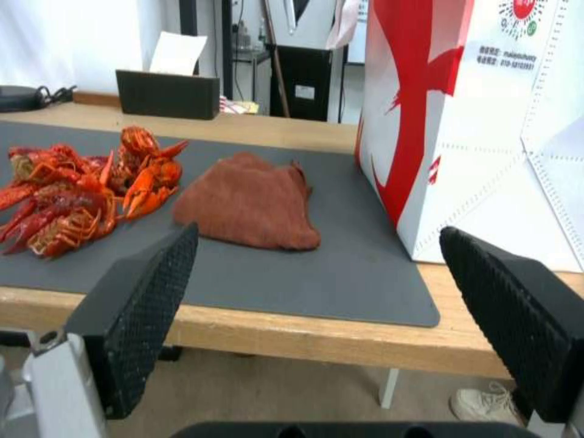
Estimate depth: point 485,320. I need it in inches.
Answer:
~3.8 in
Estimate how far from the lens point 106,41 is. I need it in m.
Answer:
~0.798 m
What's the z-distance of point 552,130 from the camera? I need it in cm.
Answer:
~26.5 cm
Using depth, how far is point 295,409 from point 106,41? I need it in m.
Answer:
~1.024 m
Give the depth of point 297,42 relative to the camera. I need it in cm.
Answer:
~265.7 cm
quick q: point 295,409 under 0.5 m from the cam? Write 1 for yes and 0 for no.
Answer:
0
